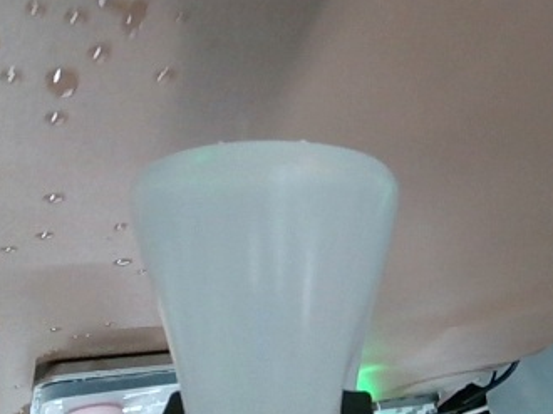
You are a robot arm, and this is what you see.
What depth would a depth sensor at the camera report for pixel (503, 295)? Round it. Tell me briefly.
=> The depth at pixel (503, 295) is 0.72 m.
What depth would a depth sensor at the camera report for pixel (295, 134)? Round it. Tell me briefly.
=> The depth at pixel (295, 134) is 0.34 m.
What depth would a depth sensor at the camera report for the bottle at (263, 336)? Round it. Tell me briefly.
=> The depth at the bottle at (263, 336) is 0.14 m.
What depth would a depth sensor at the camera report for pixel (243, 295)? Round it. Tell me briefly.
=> The depth at pixel (243, 295) is 0.14 m.
